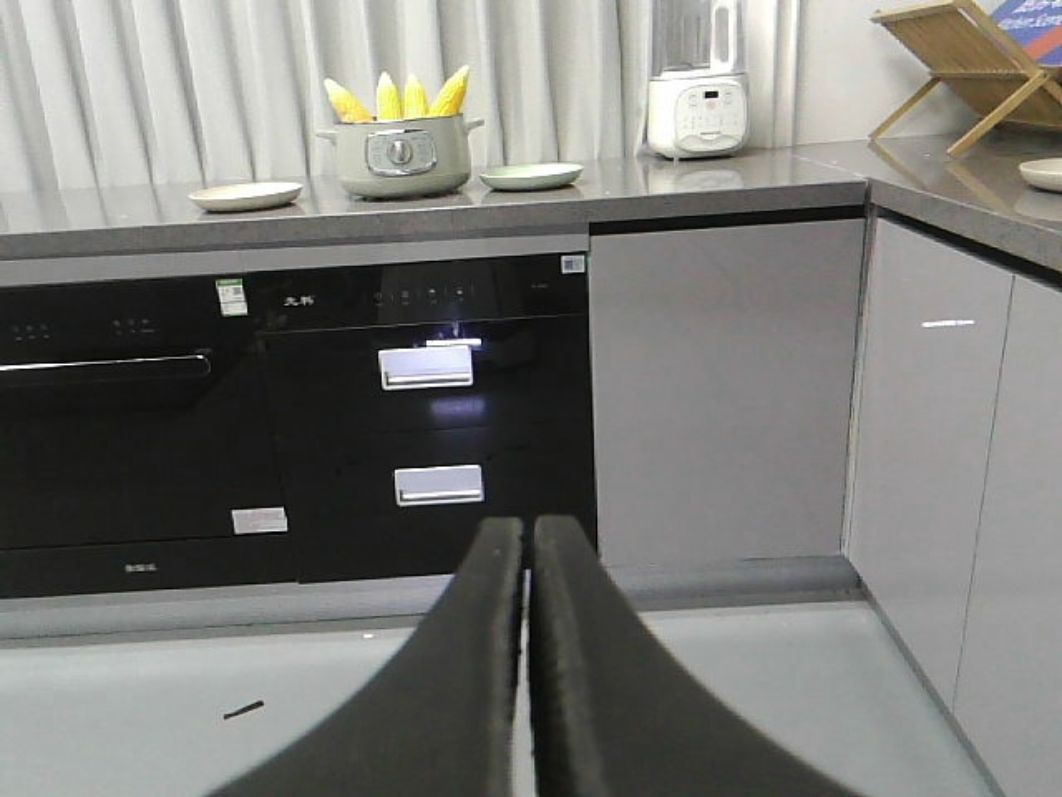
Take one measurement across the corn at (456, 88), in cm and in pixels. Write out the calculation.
Real size ≈ 9.4 cm
Endpoints: (440, 115), (468, 70)
Apparent size = √((468 − 440)² + (115 − 70)²) = 53 px
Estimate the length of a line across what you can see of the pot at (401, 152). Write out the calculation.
Real size ≈ 12.5 cm
Endpoints: (399, 121), (404, 195)
Apparent size = √((404 − 399)² + (195 − 121)²) = 74 px
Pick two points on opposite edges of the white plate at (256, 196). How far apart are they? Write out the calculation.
Real size ≈ 19.2 cm
Endpoints: (189, 196), (296, 196)
Apparent size = 296 − 189 = 107 px
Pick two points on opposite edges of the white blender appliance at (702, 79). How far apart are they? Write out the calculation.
Real size ≈ 19.6 cm
Endpoints: (651, 79), (745, 79)
Apparent size = 745 − 651 = 94 px
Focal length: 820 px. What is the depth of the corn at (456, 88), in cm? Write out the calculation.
Distance = focal length × real size / apparent size = 820 × 9.4 / 53 = 145.4 cm
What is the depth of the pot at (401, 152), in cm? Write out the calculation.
Distance = focal length × real size / apparent size = 820 × 12.5 / 74 = 138.5 cm
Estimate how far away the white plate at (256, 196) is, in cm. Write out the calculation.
Distance = focal length × real size / apparent size = 820 × 19.2 / 107 = 147.1 cm
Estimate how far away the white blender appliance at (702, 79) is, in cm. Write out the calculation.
Distance = focal length × real size / apparent size = 820 × 19.6 / 94 = 171.0 cm
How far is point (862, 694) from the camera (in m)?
1.36
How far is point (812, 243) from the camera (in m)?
1.39
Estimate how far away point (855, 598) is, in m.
1.61
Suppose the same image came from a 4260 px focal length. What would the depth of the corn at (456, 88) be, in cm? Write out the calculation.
Distance = focal length × real size / apparent size = 4260 × 9.4 / 53 = 755.5 cm
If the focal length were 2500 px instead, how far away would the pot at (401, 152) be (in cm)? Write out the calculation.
Distance = focal length × real size / apparent size = 2500 × 12.5 / 74 = 422.3 cm
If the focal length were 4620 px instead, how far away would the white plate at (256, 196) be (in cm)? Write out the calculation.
Distance = focal length × real size / apparent size = 4620 × 19.2 / 107 = 829.0 cm
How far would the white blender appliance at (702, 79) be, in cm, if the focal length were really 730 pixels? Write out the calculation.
Distance = focal length × real size / apparent size = 730 × 19.6 / 94 = 152.2 cm
